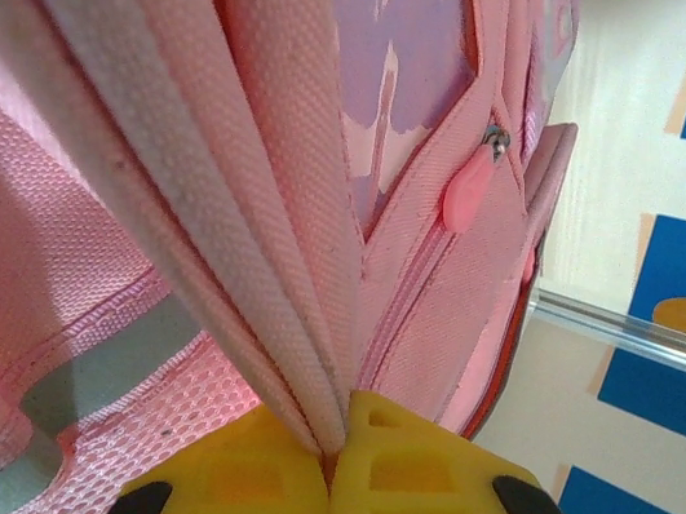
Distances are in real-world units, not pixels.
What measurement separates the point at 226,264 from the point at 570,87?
58.6cm

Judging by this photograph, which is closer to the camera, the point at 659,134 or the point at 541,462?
the point at 659,134

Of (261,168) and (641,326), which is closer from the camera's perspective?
(261,168)

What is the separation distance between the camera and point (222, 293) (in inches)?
2.64

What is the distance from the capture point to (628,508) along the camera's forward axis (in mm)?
725

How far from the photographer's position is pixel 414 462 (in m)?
0.07

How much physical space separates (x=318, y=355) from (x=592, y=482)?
32.45 inches

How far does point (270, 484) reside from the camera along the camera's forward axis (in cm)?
6.6

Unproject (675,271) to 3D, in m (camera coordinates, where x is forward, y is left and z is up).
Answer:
(0.708, -0.454, -0.020)

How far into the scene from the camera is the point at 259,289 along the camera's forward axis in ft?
0.22

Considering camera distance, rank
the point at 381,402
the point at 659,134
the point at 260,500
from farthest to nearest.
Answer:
1. the point at 659,134
2. the point at 381,402
3. the point at 260,500

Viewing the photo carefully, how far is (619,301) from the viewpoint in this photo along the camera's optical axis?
2.698ft

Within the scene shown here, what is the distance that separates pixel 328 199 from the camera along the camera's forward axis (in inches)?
3.13

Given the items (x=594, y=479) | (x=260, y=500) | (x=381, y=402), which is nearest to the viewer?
(x=260, y=500)

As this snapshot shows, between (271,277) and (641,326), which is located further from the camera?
(641,326)

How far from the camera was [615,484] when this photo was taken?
29.23 inches

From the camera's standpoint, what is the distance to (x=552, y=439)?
79.5 centimetres

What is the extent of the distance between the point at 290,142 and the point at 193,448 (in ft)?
0.15

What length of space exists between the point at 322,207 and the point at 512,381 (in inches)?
33.73

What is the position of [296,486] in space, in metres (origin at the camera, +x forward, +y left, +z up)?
(0.063, 0.006, -0.028)

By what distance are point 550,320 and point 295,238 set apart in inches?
35.60

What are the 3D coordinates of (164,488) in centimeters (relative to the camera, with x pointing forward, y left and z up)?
(6.2, 2.2, -2.8)

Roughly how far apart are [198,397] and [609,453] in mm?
823
